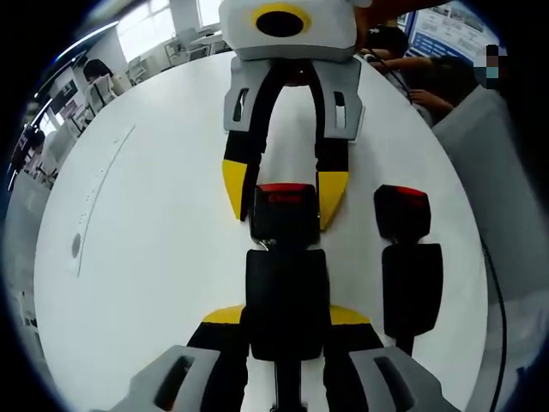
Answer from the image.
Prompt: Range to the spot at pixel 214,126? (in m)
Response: 0.205 m

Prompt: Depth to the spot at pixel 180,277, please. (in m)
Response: 0.131 m

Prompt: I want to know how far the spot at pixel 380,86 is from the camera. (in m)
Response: 0.274 m

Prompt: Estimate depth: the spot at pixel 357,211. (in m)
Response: 0.153 m

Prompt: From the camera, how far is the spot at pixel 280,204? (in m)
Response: 0.126 m

